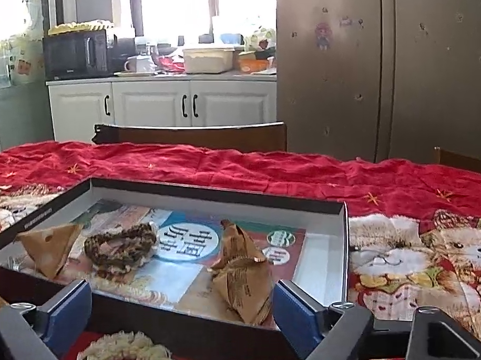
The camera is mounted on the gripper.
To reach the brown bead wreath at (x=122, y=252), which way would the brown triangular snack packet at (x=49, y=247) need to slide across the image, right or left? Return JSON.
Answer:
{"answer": "right"}
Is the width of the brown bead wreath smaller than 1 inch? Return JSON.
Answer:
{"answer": false}
